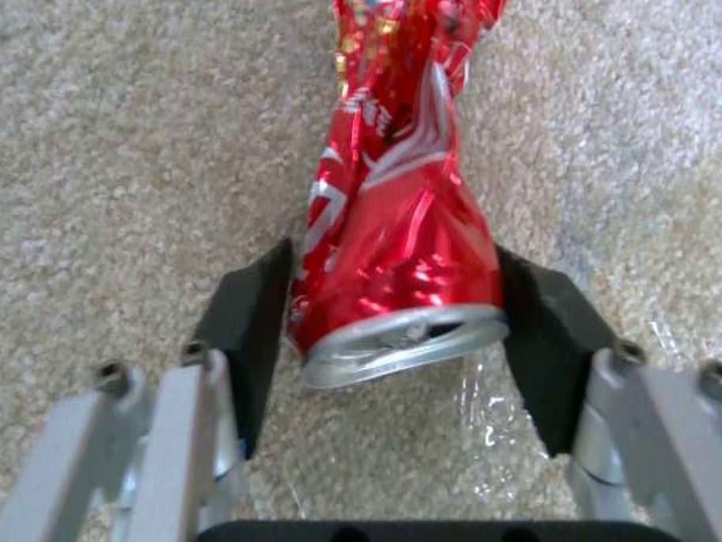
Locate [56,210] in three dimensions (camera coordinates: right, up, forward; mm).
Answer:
(-101, 15, 125)

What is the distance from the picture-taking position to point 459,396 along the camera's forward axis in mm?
129

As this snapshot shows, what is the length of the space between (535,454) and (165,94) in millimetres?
159

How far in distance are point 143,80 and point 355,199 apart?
0.089 meters

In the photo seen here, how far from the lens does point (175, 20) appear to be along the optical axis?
14.3cm

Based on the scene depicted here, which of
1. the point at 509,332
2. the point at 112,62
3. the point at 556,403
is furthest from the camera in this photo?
the point at 112,62

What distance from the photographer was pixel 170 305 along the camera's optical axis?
0.405 feet

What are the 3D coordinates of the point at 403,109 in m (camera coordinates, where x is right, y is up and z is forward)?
(0.012, 0.035, 0.113)

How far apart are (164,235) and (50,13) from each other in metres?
0.078

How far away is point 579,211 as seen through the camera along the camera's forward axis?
0.147 meters

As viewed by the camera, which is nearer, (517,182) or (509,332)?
(509,332)

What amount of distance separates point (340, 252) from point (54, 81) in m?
0.116

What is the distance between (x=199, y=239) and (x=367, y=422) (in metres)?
0.072

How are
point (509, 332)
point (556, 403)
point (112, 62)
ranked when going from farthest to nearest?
point (112, 62), point (509, 332), point (556, 403)

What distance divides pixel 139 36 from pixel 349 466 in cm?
13.7

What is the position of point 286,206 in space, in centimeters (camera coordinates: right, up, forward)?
(-2.6, 1.7, 13.4)

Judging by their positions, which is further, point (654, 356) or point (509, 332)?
point (654, 356)

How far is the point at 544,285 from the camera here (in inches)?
3.83

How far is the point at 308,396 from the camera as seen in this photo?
12.3 centimetres

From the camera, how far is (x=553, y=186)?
14.8cm

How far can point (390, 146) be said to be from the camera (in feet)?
0.366

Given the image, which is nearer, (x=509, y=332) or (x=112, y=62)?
(x=509, y=332)

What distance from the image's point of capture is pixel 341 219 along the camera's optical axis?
10.8 centimetres
